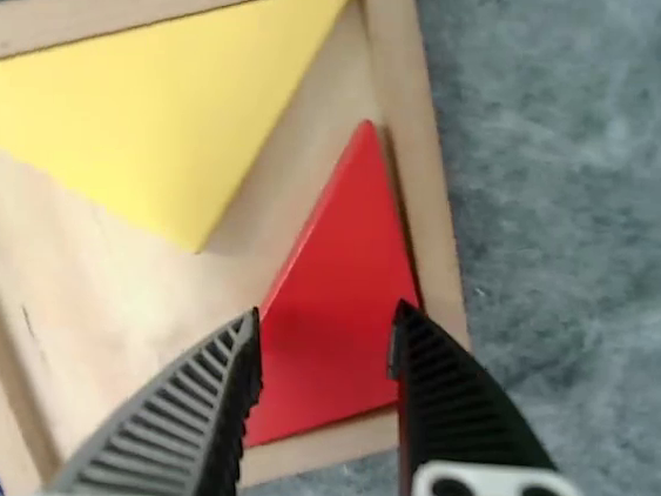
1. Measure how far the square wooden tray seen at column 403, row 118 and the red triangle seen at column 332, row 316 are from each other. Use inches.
Around 2.0 inches.
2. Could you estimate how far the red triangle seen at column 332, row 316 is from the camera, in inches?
Close to 5.1 inches.
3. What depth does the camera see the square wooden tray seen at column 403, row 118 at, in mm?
Close to 124 millimetres.
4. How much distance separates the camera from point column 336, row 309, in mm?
I'd estimate 129 millimetres.
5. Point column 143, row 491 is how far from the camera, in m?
Looks like 0.075 metres.
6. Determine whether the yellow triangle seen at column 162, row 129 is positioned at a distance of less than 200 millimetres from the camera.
Yes
